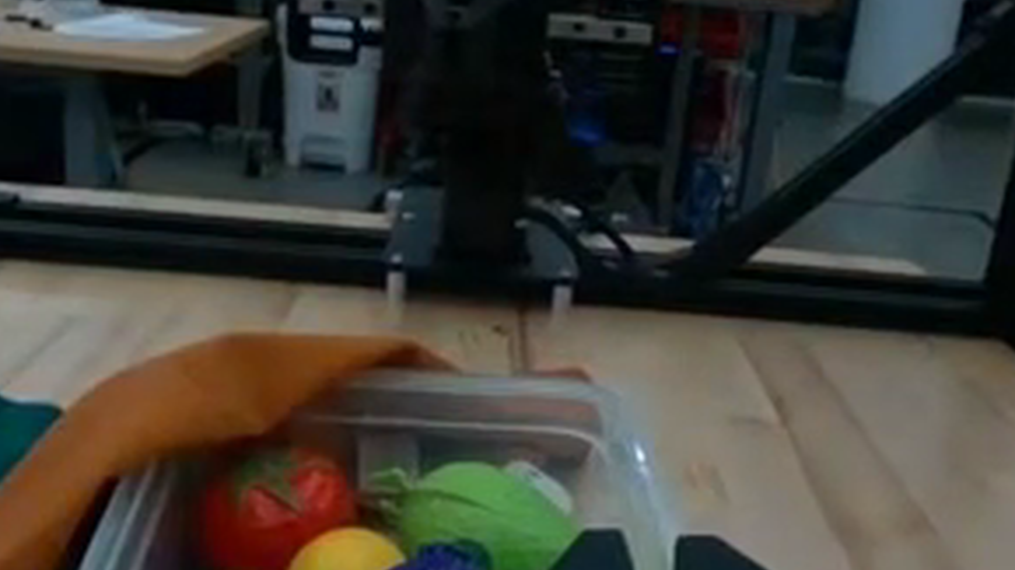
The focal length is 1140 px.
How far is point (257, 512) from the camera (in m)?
0.38
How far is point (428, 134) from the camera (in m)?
0.72
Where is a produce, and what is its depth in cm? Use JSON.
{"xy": [460, 508], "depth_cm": 39.0}
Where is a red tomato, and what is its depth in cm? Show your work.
Position in the image: (281, 498)
Edges: (205, 561), (332, 463)
Size in the image = √((332 − 205)² + (561 − 463)²) = 160 px
Physical size ≈ 5.4 cm
Distance = focal length × physical size ÷ size in the image = 1140 × 5.4 ÷ 160 = 38.5 cm
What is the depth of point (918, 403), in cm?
65.4
